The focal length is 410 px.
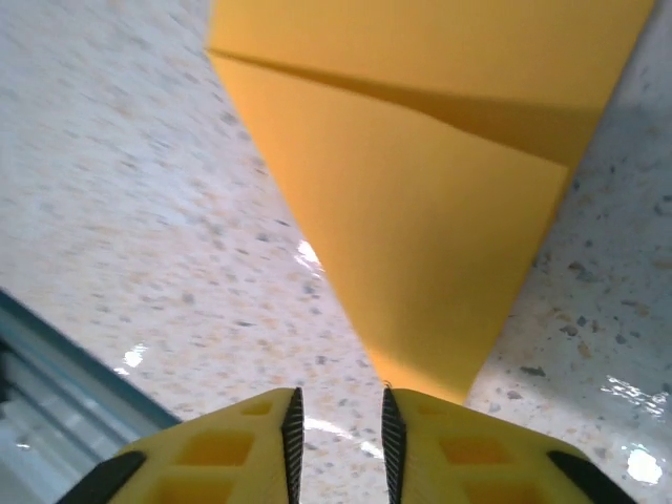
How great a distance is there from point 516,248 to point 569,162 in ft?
0.07

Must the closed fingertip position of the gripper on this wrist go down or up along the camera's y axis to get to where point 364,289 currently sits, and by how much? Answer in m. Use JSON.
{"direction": "up", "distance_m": 0.025}

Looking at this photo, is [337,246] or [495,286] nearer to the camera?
[495,286]

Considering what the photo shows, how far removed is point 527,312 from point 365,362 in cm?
5.1

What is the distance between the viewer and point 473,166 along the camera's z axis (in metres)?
0.10

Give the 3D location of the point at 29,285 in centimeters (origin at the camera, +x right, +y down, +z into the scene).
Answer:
(-17.2, 1.6, 22.7)

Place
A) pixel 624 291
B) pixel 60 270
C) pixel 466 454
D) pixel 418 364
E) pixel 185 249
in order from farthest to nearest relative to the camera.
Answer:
pixel 60 270 > pixel 185 249 > pixel 418 364 > pixel 624 291 > pixel 466 454

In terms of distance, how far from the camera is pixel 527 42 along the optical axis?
0.282 feet

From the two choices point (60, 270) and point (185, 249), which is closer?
point (185, 249)

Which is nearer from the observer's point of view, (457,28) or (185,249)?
(457,28)

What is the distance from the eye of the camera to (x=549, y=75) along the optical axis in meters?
0.09

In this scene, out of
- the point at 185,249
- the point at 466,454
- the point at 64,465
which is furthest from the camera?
the point at 64,465

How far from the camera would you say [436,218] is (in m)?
0.10

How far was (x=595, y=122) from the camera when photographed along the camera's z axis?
0.08 metres

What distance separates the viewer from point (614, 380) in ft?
0.32

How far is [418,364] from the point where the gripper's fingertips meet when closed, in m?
0.03

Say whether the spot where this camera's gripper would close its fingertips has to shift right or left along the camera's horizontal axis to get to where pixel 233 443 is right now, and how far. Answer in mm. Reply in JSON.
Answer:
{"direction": "left", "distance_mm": 19}

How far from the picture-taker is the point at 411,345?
117 mm

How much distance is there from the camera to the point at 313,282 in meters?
0.13

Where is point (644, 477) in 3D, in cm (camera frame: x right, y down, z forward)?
(7.4, 5.3, 9.8)

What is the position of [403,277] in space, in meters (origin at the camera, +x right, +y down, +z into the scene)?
(0.018, 0.006, 0.112)

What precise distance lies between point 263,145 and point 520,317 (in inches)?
3.41

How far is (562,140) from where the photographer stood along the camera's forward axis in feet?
0.29

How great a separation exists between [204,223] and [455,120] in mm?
95

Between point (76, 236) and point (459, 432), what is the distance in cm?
19.3

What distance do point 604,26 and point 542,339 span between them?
0.228 feet

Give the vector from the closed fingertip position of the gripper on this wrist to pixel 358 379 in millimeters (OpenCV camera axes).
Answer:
(5, 5, 40)
